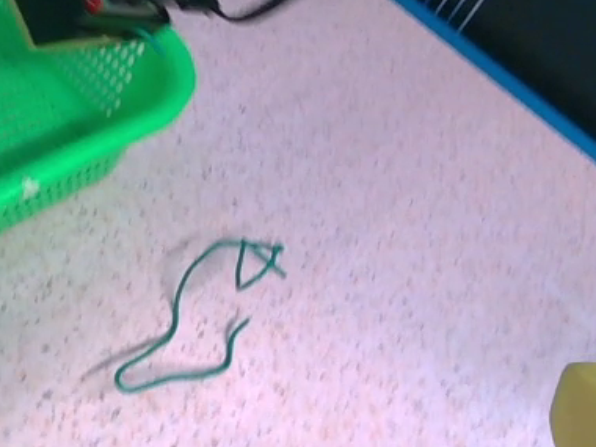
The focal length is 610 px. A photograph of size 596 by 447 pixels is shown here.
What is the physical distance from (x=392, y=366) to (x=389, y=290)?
59mm

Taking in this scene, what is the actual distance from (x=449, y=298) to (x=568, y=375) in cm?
39.5

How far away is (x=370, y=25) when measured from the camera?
0.67 m

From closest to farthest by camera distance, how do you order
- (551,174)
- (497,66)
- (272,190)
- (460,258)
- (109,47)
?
(109,47)
(272,190)
(460,258)
(551,174)
(497,66)

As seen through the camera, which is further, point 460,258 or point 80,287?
point 460,258

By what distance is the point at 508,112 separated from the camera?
0.67 meters

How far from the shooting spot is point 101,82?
1.379ft

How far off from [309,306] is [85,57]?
0.780 ft

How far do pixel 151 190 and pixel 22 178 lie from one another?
153 mm

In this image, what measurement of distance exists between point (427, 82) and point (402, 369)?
0.34 m

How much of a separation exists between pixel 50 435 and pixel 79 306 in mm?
75

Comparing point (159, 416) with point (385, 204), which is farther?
point (385, 204)

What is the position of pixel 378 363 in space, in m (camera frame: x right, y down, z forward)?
(0.053, 0.092, 0.424)

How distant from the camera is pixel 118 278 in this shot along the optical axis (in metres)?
0.38

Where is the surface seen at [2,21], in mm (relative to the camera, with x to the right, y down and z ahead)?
(-232, -158, 448)

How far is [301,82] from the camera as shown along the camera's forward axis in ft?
1.86

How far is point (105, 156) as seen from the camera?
0.32 metres

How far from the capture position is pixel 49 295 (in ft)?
1.17

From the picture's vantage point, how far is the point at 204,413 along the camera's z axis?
0.36 m

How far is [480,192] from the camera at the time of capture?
574mm

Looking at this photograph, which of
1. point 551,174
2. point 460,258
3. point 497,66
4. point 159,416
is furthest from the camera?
point 497,66

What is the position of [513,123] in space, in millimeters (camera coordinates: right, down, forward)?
(228, -108, 663)

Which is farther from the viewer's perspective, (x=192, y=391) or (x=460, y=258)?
(x=460, y=258)
